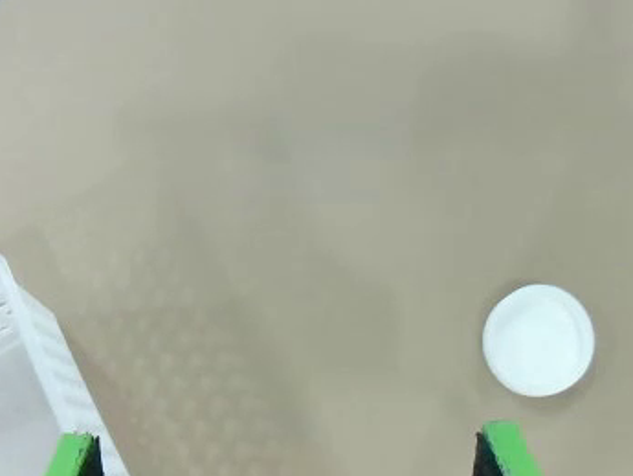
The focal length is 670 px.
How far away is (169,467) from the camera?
294 millimetres

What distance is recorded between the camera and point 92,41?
358 mm

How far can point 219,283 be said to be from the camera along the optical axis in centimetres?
31.8

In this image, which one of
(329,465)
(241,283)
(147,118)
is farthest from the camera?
(147,118)

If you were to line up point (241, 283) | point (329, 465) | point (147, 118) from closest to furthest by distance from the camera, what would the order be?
point (329, 465), point (241, 283), point (147, 118)

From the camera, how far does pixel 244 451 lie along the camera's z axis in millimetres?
296

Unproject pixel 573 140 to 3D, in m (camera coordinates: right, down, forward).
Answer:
(0.139, -0.053, 0.340)

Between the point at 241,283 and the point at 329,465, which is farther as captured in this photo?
the point at 241,283

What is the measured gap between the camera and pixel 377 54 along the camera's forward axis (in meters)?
0.353

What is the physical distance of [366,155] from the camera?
337 mm

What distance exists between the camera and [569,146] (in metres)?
0.338

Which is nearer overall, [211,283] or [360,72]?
[211,283]

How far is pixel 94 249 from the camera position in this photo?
323 mm

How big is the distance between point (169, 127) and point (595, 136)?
0.230 metres

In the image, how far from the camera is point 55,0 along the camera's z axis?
1.202ft

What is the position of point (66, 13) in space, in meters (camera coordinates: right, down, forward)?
(-0.148, -0.135, 0.363)

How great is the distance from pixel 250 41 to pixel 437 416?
0.220m

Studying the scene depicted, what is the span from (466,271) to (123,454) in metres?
0.188

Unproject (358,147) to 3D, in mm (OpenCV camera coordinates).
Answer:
(22, -46, 337)

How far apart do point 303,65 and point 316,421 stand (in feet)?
0.608

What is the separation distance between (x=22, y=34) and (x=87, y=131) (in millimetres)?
86

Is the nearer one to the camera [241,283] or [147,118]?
[241,283]

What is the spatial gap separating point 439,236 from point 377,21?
0.128 metres
